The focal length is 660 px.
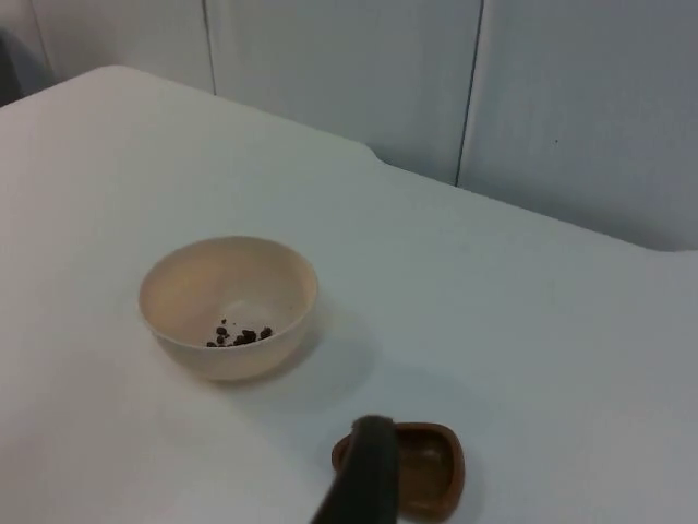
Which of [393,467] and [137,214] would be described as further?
[137,214]

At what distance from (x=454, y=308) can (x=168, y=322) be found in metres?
0.266

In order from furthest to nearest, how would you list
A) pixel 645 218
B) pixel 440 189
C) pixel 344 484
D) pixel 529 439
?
pixel 440 189
pixel 645 218
pixel 529 439
pixel 344 484

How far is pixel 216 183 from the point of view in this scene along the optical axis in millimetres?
808

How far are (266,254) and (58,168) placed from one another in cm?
38.1

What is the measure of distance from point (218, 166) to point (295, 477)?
1.546 ft

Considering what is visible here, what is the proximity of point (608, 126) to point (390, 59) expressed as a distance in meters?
0.263

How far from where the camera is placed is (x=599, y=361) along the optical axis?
59.0cm

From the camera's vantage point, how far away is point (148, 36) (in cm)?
100.8

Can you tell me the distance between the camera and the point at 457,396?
55.4 cm

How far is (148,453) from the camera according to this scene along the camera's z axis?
50.5cm

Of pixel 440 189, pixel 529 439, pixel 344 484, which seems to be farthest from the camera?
pixel 440 189

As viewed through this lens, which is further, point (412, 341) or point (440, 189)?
point (440, 189)

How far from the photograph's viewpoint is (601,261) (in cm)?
70.4

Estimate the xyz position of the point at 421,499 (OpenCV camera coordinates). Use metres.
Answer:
(0.051, 0.151, 0.460)

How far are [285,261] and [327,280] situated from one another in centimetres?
8.5

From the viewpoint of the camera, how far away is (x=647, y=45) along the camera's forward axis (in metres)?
0.643

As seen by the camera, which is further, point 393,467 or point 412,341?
point 412,341

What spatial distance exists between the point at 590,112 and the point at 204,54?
55.1 cm

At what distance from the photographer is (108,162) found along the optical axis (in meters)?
0.842

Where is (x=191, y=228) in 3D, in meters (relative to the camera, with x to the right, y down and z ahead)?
(-0.172, -0.058, 0.734)

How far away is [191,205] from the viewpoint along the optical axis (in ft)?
2.522

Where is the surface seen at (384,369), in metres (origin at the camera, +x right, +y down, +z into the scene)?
(0.032, 0.077, 0.576)
